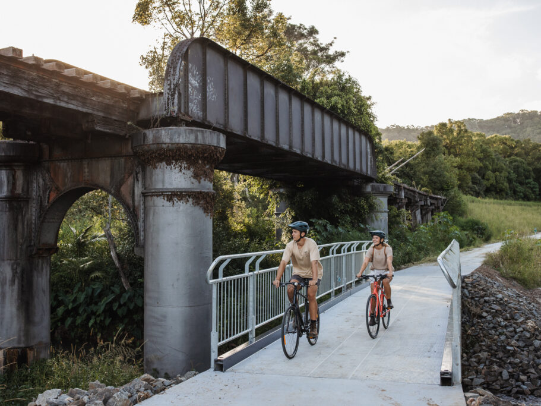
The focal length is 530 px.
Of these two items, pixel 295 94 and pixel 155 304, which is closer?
pixel 155 304

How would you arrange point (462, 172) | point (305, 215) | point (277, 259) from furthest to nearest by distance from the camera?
1. point (462, 172)
2. point (305, 215)
3. point (277, 259)

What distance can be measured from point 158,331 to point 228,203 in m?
15.7

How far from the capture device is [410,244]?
2702cm

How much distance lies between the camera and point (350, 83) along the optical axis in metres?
32.2

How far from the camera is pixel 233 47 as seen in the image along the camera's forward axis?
32.8 m

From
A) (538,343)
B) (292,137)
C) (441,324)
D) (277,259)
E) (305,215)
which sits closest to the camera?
(441,324)

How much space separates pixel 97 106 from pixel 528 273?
53.1 feet

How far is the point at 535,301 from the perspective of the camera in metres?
16.0

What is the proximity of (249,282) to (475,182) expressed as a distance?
2734 inches

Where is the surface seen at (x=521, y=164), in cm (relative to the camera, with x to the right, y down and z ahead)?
(3798, -576, 7995)

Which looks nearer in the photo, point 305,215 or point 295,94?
point 295,94

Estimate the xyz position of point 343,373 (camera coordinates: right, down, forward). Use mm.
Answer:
(941, 2190, 6782)

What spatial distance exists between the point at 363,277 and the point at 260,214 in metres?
21.2

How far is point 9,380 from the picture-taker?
37.5ft

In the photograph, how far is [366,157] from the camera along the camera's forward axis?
24.2m

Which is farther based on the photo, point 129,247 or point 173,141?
point 129,247

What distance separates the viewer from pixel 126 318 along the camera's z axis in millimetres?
15051

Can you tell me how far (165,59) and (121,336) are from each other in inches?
572

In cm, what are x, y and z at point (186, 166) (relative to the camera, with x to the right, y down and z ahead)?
(-164, -70, 1018)

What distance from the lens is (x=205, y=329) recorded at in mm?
10037

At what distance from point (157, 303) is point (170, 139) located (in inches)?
122

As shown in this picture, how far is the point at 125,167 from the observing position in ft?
36.4
